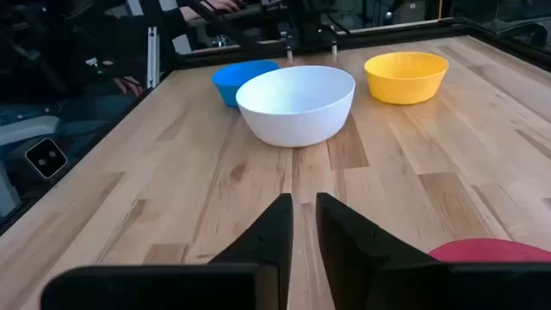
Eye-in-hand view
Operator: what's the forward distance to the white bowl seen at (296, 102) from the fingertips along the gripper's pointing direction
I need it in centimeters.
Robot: 33.9 centimeters
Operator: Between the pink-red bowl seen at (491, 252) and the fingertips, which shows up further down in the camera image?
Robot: the pink-red bowl seen at (491, 252)
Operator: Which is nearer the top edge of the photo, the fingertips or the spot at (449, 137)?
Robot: the spot at (449, 137)
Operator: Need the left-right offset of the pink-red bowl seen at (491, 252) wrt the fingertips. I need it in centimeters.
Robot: right by 11.8 centimeters
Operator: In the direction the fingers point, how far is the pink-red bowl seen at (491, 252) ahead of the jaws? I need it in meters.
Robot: 0.040 meters
